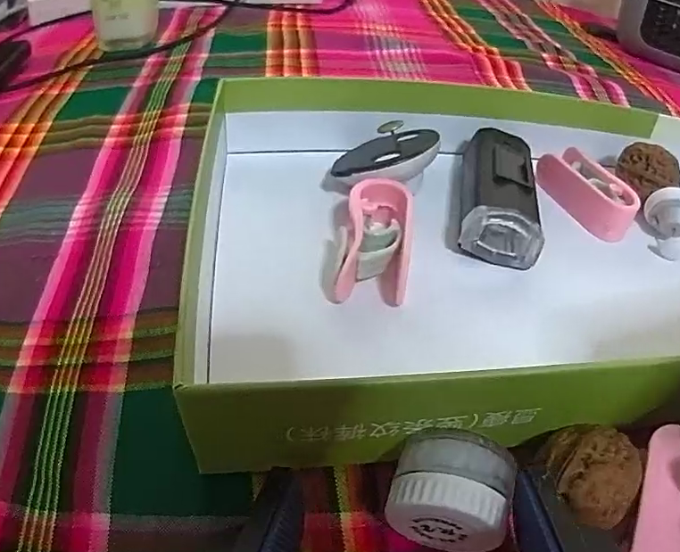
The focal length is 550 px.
[INFO] depth of point x=131, y=149: 23.1 cm
[INFO] point x=513, y=61 / point x=673, y=341 distance: 24.2 cm
[INFO] distance camera to point x=485, y=242: 17.9 cm
[INFO] point x=673, y=341-point x=73, y=112 closer to camera: point x=673, y=341
[INFO] dist point x=485, y=242 to point x=91, y=453: 13.7 cm
[INFO] point x=73, y=112 → point x=61, y=111 length: 0.9 cm
